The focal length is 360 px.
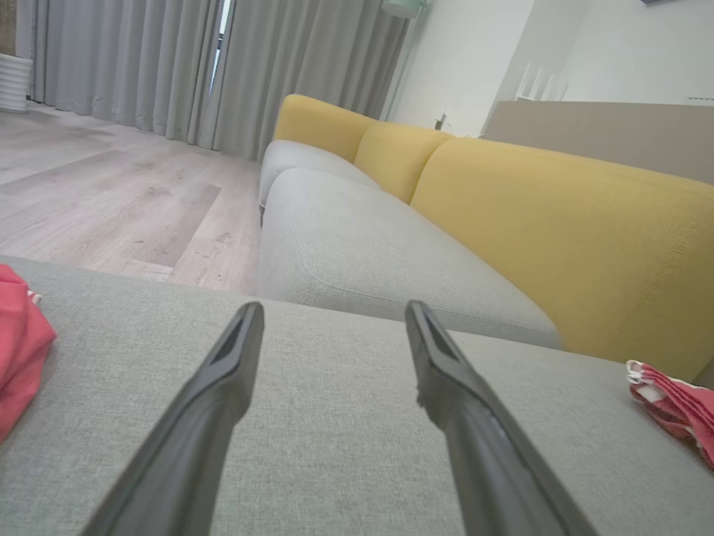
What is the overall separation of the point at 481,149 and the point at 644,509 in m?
1.226

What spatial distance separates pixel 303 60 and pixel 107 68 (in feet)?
5.321

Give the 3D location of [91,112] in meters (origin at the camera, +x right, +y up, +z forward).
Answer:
(-2.249, 1.331, 2.938)

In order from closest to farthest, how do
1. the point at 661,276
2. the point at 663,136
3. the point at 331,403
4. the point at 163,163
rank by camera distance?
the point at 331,403
the point at 661,276
the point at 663,136
the point at 163,163

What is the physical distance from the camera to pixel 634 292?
685 mm

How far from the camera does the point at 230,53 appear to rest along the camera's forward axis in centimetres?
305.1

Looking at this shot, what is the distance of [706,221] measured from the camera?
25.20 inches

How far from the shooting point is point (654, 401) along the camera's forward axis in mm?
400

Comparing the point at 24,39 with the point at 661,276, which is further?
the point at 24,39

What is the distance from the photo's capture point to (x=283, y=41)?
10.206 feet

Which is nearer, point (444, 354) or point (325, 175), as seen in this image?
point (444, 354)

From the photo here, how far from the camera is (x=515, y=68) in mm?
1747

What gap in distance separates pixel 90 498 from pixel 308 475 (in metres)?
0.103

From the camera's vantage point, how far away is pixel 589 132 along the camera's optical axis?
1250 millimetres

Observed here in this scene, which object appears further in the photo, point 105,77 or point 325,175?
point 105,77

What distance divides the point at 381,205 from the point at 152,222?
2.952 ft

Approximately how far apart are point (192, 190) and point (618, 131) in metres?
1.850

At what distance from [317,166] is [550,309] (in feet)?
3.889

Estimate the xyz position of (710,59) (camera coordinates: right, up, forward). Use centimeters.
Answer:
(112.9, 66.8, 119.0)

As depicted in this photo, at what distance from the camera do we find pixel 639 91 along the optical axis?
1409 mm

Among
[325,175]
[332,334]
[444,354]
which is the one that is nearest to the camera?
[444,354]

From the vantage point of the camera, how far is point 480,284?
735 mm

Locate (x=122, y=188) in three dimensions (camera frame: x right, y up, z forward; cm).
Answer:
(-108.6, 36.9, 161.6)
